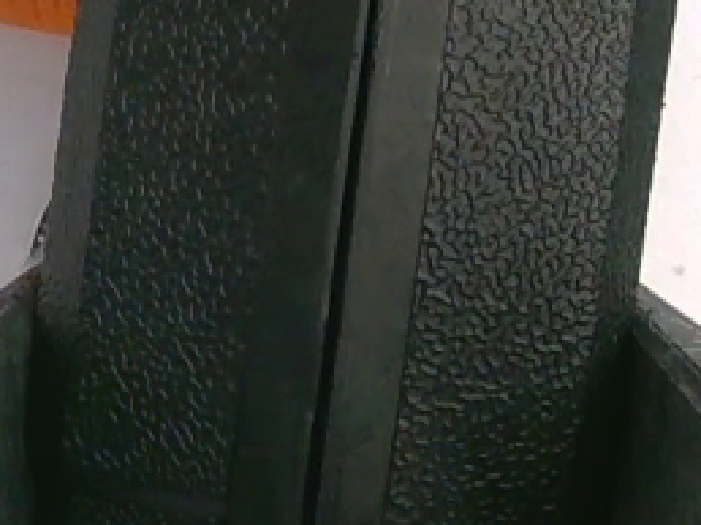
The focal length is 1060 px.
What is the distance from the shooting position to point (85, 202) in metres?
0.11

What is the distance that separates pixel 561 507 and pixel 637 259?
28 mm

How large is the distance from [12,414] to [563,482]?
57mm

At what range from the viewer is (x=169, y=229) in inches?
4.39

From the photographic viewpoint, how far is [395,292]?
109 millimetres

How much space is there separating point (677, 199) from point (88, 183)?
17.5 cm

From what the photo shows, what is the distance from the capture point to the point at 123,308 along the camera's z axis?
0.371 ft

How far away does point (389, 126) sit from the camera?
0.11 metres

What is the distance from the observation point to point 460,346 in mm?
111

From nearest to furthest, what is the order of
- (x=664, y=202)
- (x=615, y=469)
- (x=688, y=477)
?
(x=688, y=477)
(x=615, y=469)
(x=664, y=202)

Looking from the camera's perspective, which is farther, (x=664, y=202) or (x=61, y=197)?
(x=664, y=202)

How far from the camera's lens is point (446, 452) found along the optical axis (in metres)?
0.11

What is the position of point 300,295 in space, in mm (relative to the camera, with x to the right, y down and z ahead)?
(-5, 3, 109)

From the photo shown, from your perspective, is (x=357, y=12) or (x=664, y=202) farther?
(x=664, y=202)

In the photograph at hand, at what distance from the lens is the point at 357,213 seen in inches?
4.25

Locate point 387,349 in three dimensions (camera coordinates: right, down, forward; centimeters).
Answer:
(0.4, 0.9, 11.0)

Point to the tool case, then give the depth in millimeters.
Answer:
(365,191), 108 millimeters
